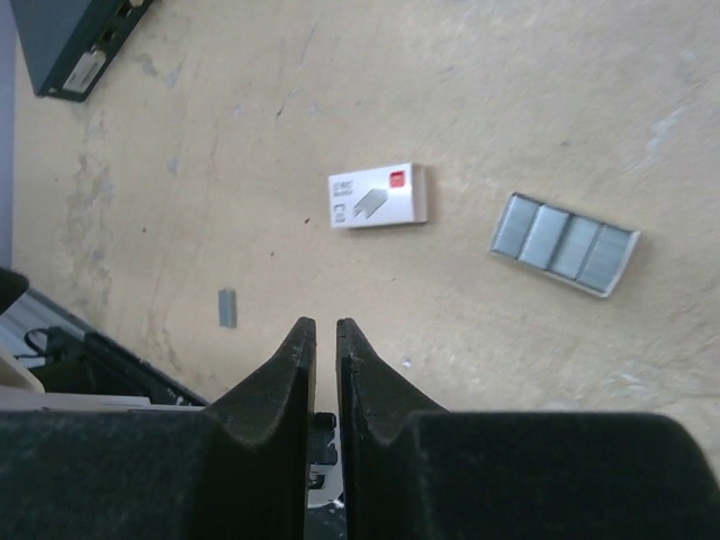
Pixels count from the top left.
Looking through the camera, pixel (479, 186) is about 25 cm away.
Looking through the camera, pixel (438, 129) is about 26 cm away.
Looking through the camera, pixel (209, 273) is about 37 cm away.
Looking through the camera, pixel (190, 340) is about 39 cm away.
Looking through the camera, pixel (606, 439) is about 3 cm away.
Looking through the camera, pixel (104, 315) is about 47 cm away.
